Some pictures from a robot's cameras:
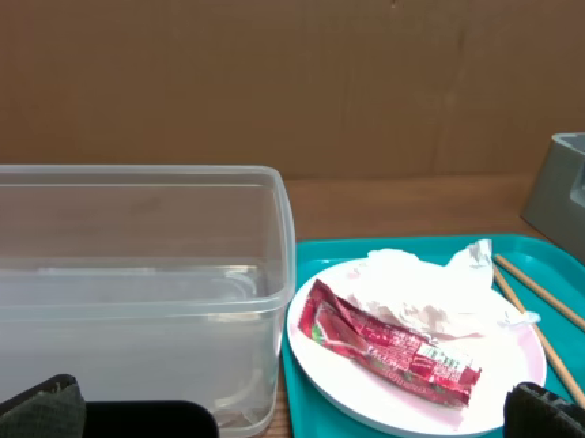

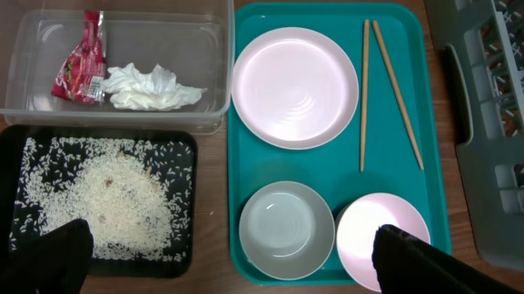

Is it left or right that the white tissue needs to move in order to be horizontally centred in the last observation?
Right
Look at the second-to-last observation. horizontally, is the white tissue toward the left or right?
Right
